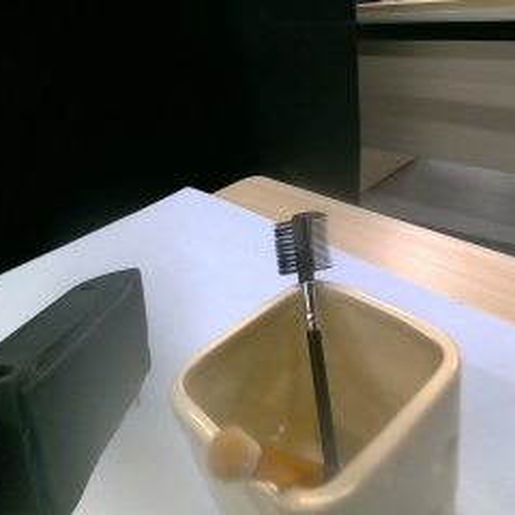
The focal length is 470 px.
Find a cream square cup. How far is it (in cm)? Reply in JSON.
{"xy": [241, 385], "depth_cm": 19.5}
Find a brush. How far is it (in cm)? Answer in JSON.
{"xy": [241, 458], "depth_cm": 10.3}
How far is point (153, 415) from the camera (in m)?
0.294
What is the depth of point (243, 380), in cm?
19.4
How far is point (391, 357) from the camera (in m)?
0.189
